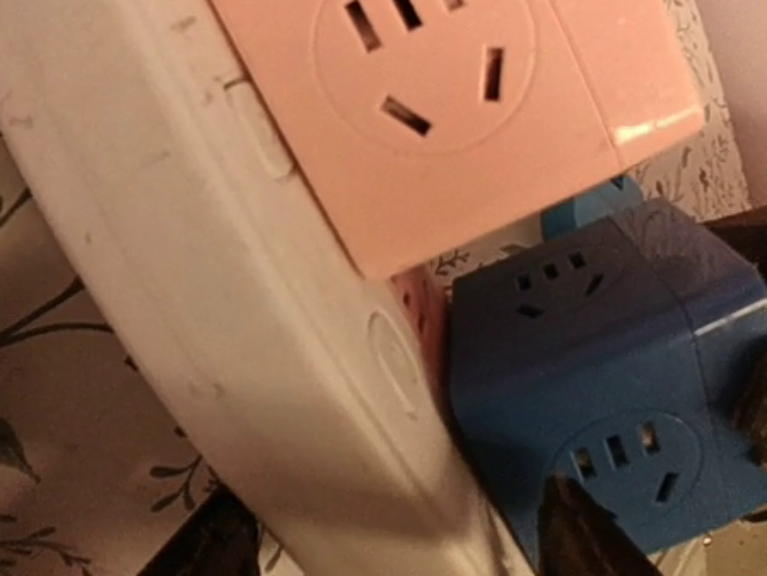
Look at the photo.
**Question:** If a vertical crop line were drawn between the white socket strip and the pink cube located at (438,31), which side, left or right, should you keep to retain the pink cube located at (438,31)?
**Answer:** Right

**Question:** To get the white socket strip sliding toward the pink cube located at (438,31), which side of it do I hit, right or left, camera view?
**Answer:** Left

